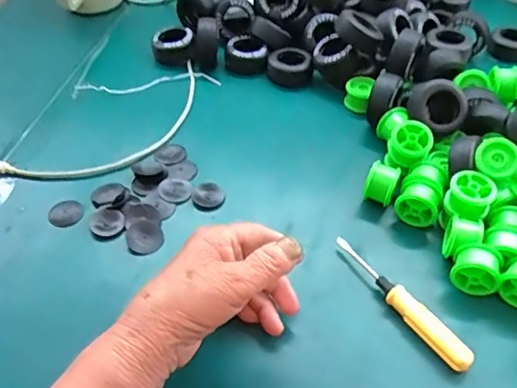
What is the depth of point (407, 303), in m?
0.38
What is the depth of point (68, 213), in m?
0.45
